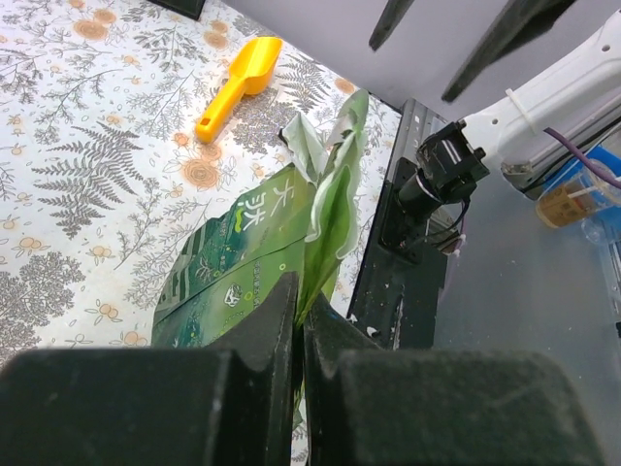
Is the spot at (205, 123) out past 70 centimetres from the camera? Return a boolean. false
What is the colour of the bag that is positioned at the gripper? The bag is green.
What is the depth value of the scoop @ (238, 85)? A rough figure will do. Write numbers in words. fifty-two centimetres
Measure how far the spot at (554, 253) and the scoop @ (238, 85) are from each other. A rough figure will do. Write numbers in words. sixty-four centimetres
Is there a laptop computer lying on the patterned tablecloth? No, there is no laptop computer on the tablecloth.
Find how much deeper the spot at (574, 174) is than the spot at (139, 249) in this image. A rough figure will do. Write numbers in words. thirty-one centimetres
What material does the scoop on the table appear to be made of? Smooth plastic
